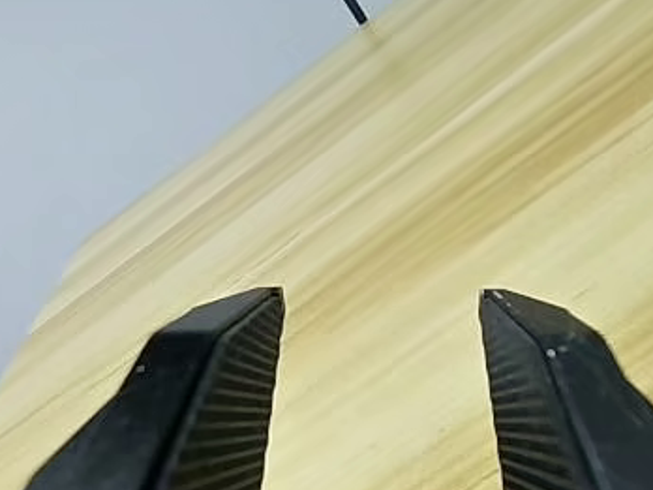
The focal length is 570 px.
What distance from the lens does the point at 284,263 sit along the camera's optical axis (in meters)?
0.38

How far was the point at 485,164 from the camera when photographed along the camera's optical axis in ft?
1.01

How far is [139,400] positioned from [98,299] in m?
0.57

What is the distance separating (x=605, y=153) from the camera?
0.807 feet

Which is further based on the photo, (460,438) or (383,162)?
(383,162)

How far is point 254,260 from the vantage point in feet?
1.37

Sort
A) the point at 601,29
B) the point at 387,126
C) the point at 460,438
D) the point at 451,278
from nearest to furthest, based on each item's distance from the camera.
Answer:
the point at 460,438 → the point at 451,278 → the point at 601,29 → the point at 387,126

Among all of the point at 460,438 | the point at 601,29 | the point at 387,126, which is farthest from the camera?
the point at 387,126

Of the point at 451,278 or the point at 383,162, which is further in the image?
the point at 383,162

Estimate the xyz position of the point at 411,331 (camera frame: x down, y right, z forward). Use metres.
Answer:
(0.038, 0.037, 0.243)

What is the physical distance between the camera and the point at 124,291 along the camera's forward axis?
0.56 m

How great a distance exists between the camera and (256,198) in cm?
52.6

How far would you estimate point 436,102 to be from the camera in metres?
0.42

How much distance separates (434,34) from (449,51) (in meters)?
0.08

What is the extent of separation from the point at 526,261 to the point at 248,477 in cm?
17.7

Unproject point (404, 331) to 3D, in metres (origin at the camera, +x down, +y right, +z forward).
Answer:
(0.038, 0.034, 0.246)

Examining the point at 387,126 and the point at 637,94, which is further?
the point at 387,126

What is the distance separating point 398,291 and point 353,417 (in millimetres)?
69

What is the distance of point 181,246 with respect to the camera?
0.55m

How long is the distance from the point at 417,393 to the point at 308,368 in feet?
0.24

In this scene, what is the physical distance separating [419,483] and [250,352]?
0.13 m

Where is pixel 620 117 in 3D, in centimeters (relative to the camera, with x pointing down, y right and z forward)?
(-6.1, 13.9, 25.8)

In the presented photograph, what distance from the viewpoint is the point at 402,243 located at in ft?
0.99
